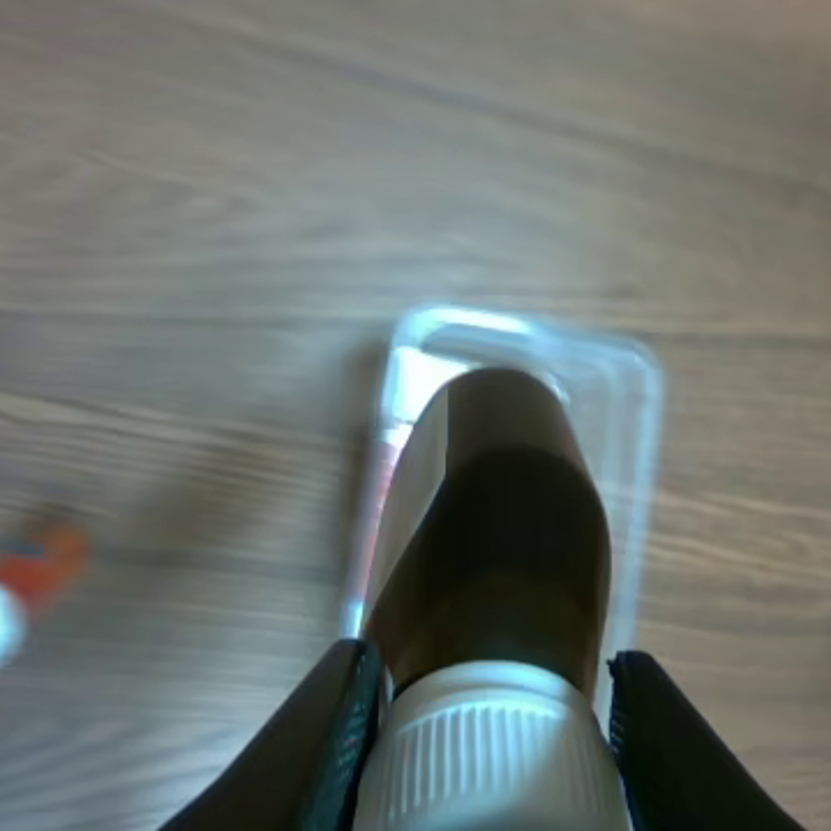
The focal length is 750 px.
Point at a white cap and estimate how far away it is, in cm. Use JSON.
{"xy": [490, 760], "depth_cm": 7.3}
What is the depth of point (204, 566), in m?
0.402
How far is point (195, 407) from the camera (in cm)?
40.0
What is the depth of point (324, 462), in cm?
42.0
